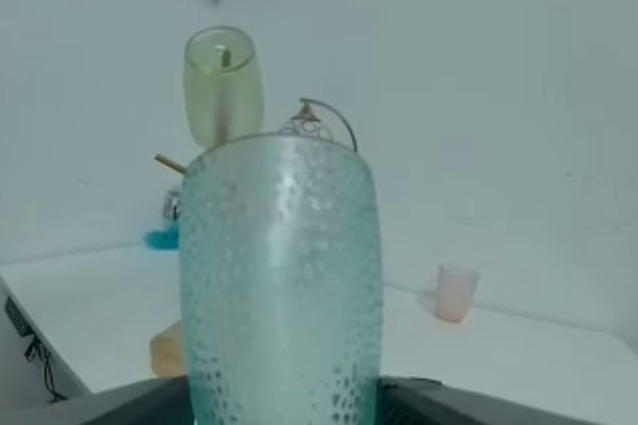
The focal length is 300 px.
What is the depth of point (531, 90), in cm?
49.2
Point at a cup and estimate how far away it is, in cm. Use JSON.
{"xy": [282, 258], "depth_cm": 8.0}
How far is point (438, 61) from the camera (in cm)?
58.5
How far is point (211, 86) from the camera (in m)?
0.215
